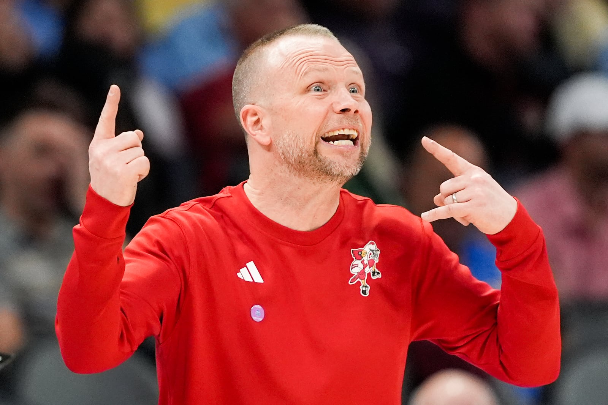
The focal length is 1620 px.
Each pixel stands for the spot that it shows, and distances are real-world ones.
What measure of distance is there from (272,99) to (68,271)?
1.48m

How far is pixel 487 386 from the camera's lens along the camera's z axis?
8.59m

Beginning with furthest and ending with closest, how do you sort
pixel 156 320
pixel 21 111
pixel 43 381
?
pixel 21 111, pixel 43 381, pixel 156 320

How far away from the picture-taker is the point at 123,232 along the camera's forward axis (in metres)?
4.60

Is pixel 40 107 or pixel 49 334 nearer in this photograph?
pixel 49 334

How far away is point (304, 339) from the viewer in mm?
5359

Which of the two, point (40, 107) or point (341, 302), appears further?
point (40, 107)

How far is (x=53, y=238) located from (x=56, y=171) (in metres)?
0.48

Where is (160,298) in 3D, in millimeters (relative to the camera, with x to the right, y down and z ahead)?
(-447, 302, 5070)

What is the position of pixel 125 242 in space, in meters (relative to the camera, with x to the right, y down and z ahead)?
(-1.01, 0.23, 9.21)

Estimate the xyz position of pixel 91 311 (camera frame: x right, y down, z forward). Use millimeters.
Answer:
(-591, 302, 4500)

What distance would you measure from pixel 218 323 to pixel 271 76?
1.03 meters

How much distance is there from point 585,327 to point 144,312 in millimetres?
5413

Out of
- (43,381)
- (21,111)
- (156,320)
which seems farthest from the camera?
(21,111)

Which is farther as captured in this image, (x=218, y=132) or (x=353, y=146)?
(x=218, y=132)

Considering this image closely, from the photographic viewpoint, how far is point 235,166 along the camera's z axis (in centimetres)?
1001

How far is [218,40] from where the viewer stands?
461 inches

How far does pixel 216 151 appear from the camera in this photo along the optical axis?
11039 millimetres

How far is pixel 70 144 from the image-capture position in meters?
9.62

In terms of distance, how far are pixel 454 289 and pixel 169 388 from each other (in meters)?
1.10

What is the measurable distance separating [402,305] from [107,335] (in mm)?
1459

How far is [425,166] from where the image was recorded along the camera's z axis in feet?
36.8

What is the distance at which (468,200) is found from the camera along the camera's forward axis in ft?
16.9
